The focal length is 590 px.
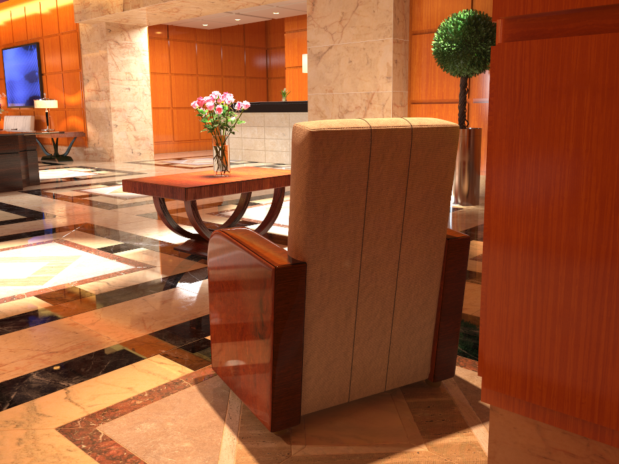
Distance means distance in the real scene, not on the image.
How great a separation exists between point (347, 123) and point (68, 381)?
4.77ft

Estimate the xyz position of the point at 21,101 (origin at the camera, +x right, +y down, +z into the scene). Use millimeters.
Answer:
(-7001, -3181, 14155)

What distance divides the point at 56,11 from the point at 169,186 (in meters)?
10.9

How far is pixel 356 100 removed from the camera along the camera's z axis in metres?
7.18

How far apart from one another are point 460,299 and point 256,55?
14.8 m

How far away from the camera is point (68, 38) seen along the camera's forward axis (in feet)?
40.2

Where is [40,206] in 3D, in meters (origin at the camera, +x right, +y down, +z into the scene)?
(-2.89, -0.27, 6.30)

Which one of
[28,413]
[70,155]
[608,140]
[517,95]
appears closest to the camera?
[608,140]

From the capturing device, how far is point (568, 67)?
43.5 inches

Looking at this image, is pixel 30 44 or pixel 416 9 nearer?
pixel 416 9

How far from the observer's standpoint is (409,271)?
188 cm

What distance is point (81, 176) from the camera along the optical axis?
30.4 ft

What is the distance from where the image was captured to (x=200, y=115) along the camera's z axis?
4047 mm

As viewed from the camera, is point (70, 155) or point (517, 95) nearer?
point (517, 95)

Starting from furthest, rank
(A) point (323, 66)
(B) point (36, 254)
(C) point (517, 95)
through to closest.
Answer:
(A) point (323, 66) > (B) point (36, 254) > (C) point (517, 95)

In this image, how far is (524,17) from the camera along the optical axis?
1169 mm

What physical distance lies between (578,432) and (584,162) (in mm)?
561

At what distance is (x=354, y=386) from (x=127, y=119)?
1113cm

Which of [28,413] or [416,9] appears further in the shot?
[416,9]

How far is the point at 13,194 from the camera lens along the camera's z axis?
7.31m

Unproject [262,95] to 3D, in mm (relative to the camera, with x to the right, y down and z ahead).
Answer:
(-1312, -3782, 16136)

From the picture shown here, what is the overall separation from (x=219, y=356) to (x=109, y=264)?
205cm

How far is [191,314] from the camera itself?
293 centimetres
